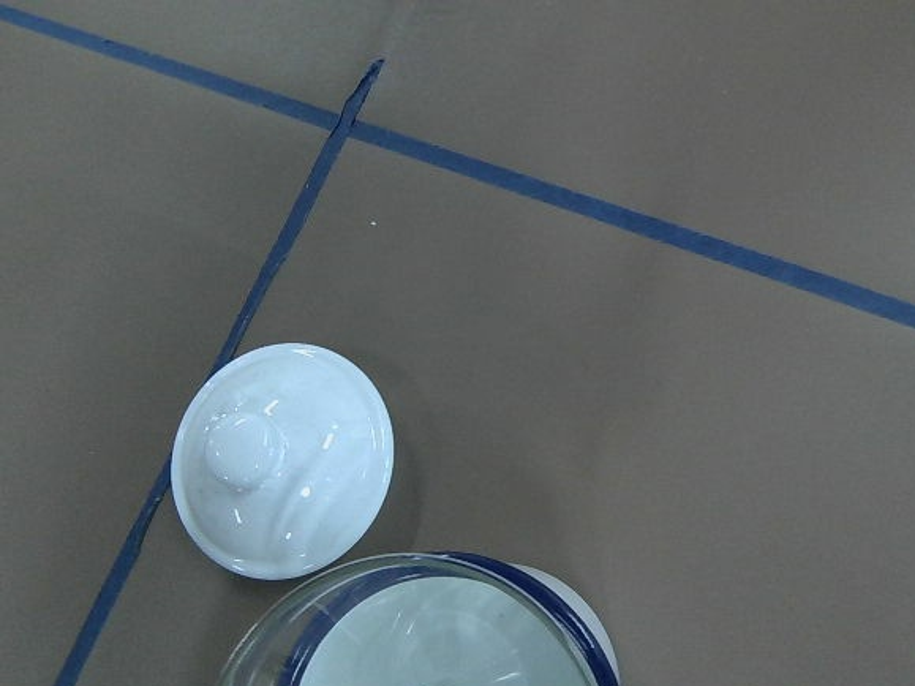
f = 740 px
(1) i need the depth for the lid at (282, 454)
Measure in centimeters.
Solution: Approx. 31.1 cm.
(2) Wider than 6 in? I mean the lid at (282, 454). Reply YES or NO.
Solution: NO.
